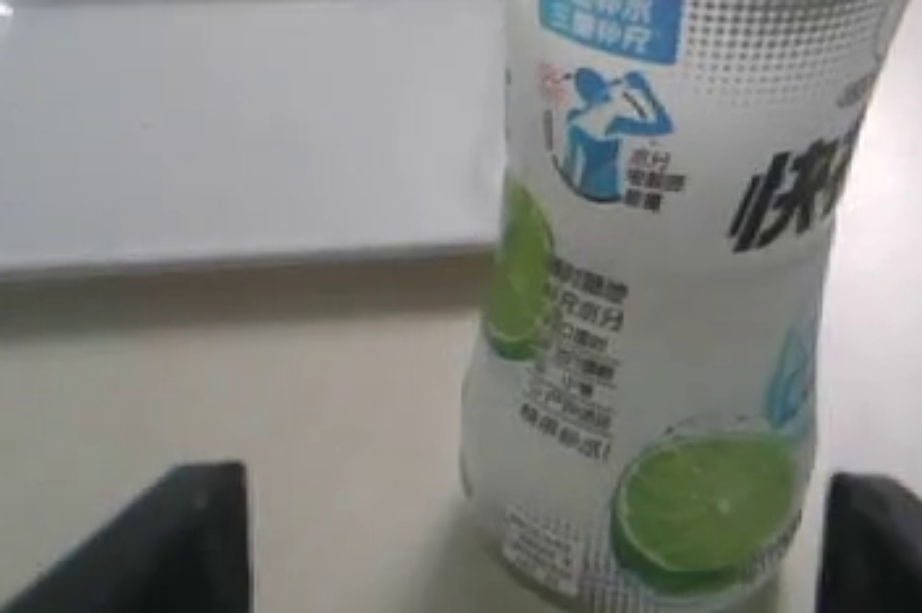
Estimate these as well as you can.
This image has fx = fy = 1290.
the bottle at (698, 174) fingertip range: 7.7 cm
